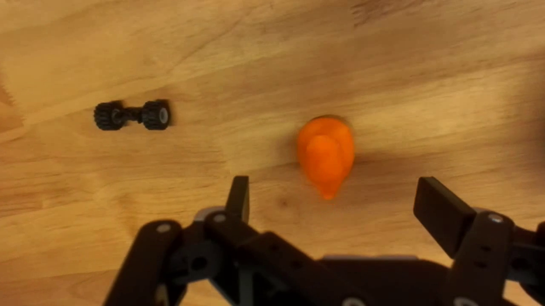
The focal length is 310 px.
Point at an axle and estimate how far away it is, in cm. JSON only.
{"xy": [132, 114], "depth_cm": 22.1}
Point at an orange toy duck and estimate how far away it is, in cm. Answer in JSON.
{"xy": [325, 153], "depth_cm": 19.6}
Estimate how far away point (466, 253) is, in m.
0.089
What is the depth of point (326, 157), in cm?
19.7
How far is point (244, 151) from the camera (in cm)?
23.4
